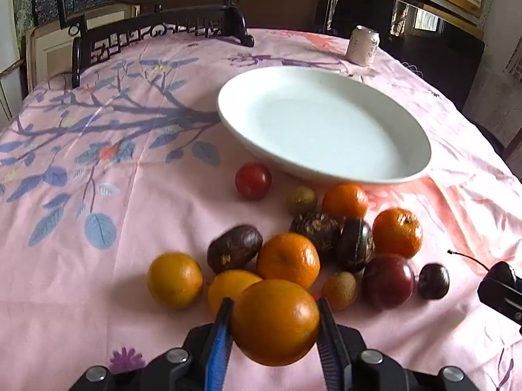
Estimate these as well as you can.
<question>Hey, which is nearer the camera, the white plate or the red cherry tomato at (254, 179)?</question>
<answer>the red cherry tomato</answer>
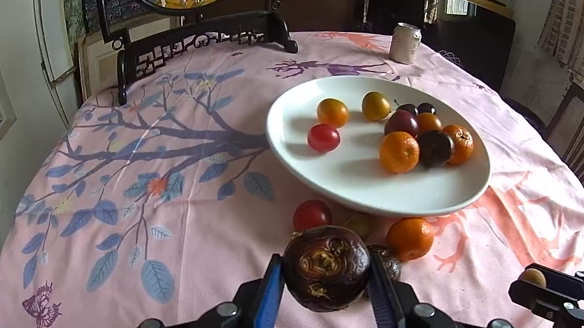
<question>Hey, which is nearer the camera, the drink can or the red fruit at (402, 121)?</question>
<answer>the red fruit</answer>
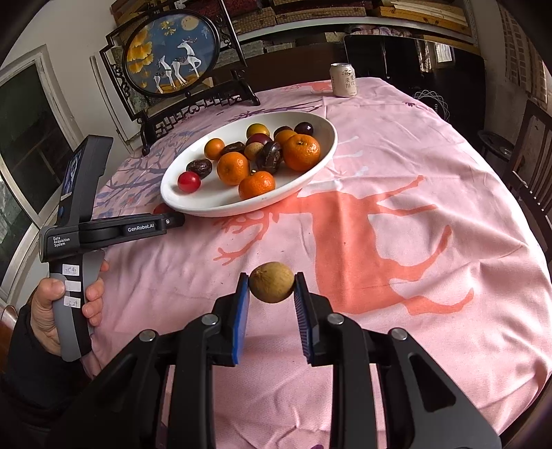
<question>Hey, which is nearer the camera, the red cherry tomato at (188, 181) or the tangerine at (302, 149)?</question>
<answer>the tangerine</answer>
